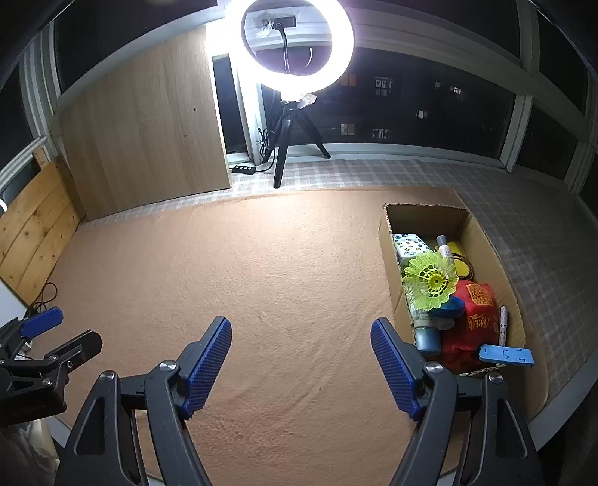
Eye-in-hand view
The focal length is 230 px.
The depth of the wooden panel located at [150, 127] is 0.396 metres.
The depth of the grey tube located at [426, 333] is 0.224 metres.
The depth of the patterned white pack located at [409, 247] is 0.290 metres.
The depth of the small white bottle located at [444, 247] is 0.286 metres.
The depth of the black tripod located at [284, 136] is 0.453 metres.
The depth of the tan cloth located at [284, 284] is 0.332 metres.
